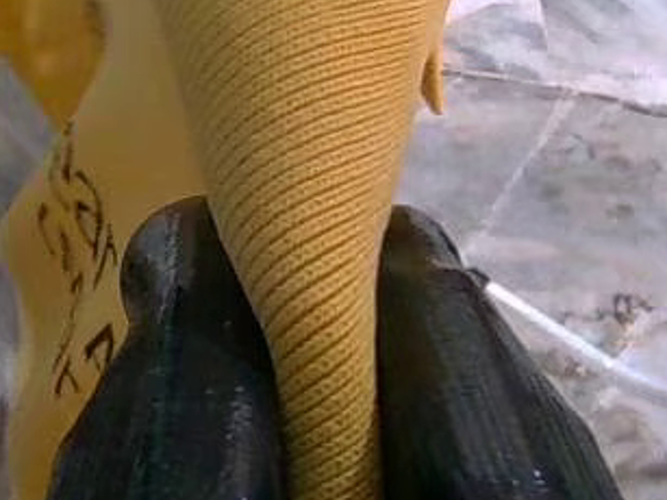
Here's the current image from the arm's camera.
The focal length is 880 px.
viewer distance to the spot at (644, 157): 1.192 m.
depth to the spot at (496, 233): 1.036 m.
3D dist the spot at (644, 157) to the spot at (98, 240): 1.134 m.
closer to viewer the spot at (170, 20) vs the spot at (626, 294): The spot at (170, 20).
farther one between the spot at (350, 288) and the spot at (98, 240): The spot at (98, 240).
the spot at (626, 294) → the spot at (350, 288) length: 1.080 m.
estimated 3D distance, the spot at (496, 233) to the spot at (600, 207): 0.173 m.
the spot at (600, 207) observed depth: 1.123 m.
